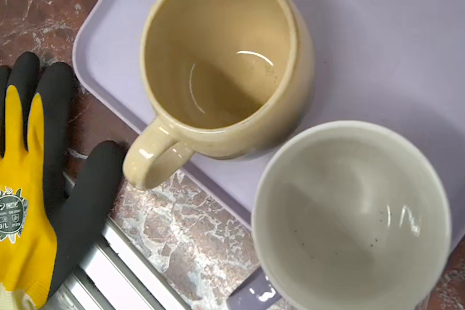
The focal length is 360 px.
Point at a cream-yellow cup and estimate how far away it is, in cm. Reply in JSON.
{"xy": [228, 57], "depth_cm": 25.6}
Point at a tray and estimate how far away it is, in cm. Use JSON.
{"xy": [448, 57], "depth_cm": 24.4}
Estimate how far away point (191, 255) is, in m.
0.271
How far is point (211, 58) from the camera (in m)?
0.247
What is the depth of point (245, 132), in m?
0.181
